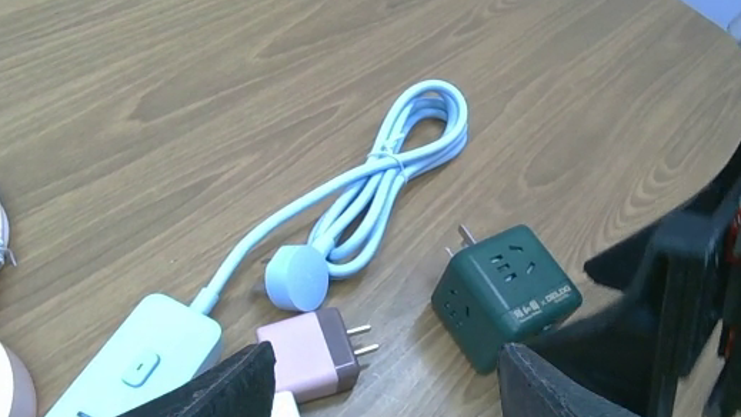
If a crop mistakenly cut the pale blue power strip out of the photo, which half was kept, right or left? right
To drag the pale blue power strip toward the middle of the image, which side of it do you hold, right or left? right
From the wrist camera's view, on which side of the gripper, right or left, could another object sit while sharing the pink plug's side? left
